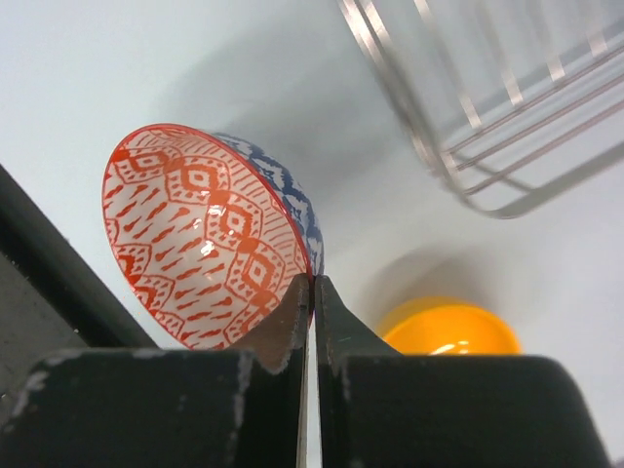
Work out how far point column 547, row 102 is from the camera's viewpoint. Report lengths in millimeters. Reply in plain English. The estimated depth of point column 547, row 102 from the camera is 270 mm.
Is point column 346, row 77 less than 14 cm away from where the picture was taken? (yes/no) No
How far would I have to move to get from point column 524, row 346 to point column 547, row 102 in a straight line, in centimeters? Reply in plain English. Going straight from point column 524, row 346 to point column 547, row 102 covers 20.1 cm.
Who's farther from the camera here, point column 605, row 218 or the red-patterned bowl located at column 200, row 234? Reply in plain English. For point column 605, row 218 versus the red-patterned bowl located at column 200, row 234, the deeper object is point column 605, row 218.
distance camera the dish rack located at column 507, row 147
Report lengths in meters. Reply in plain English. The distance from the camera to the dish rack located at column 507, row 147 is 0.278 m.
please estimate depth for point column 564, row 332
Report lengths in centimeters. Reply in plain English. The camera is separated from point column 564, row 332 by 32.7 cm.
